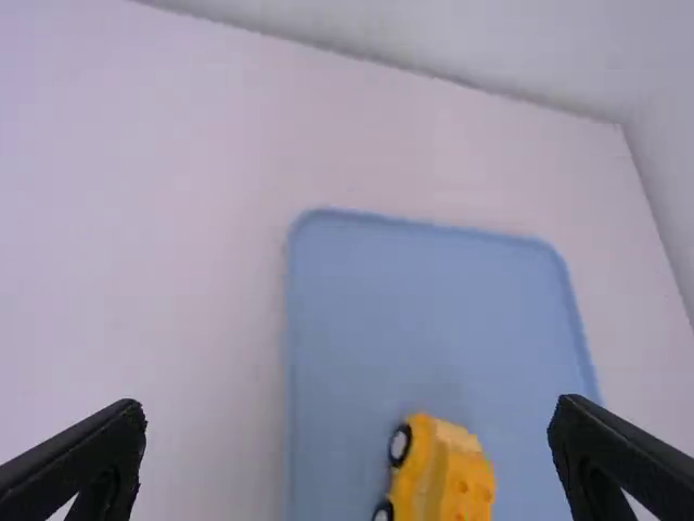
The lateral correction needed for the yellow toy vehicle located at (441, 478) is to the right.
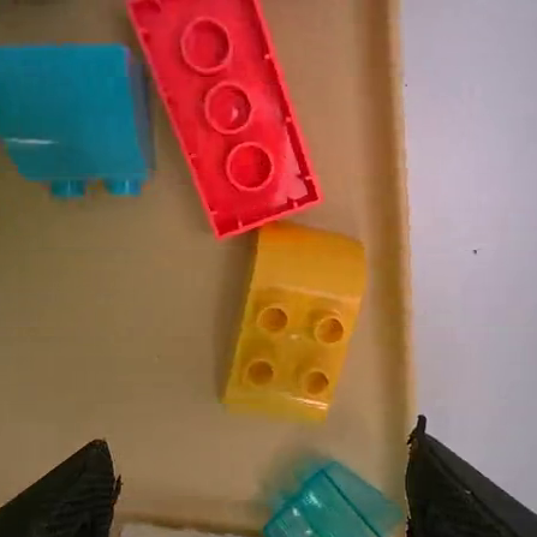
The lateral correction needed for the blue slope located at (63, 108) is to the left.
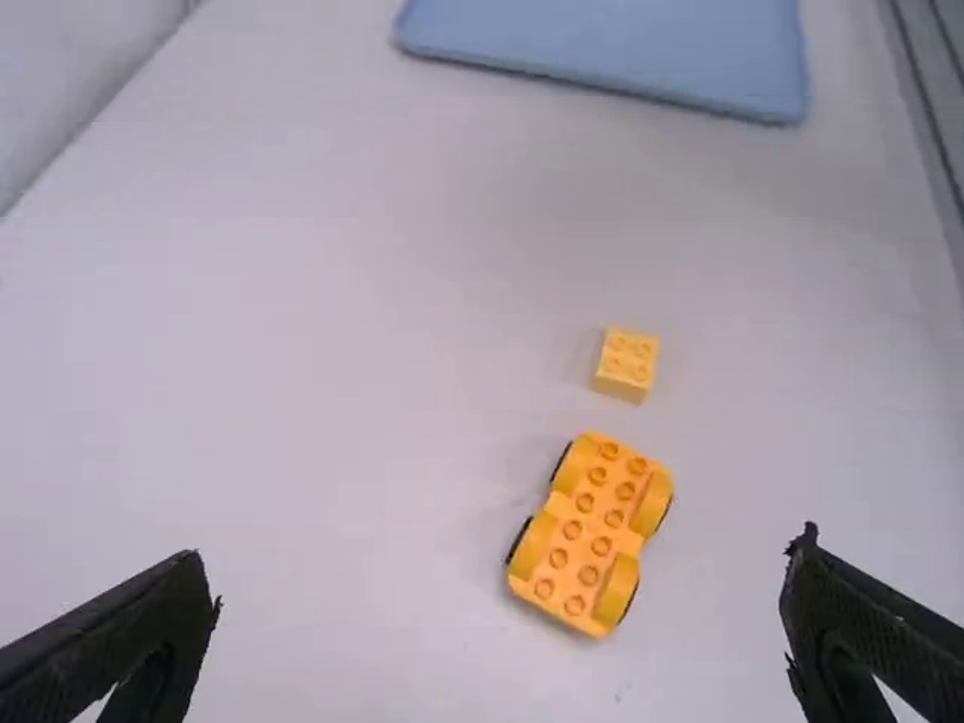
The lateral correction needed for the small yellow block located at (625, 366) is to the right.
